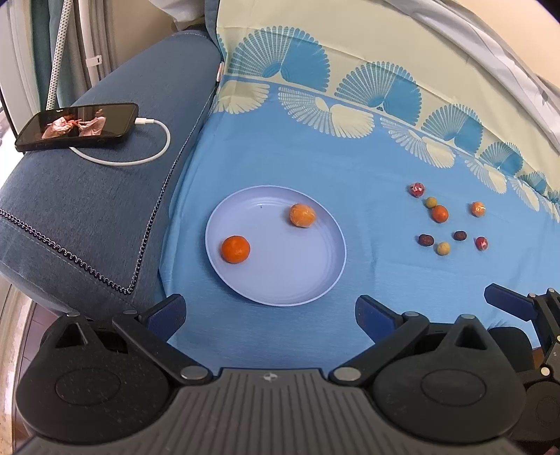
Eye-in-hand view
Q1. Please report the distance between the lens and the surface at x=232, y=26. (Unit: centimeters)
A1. That's 49.4 cm.

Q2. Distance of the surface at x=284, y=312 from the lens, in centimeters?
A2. The surface at x=284, y=312 sits about 32.2 cm away.

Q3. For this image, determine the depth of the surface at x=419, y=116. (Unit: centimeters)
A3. Looks like 64.2 cm.

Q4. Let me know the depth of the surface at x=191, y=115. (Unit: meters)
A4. The depth is 0.431 m.

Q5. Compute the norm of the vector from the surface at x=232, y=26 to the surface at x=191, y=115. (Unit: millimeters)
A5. approx 310 mm

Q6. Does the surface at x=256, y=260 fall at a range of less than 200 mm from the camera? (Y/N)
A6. N.

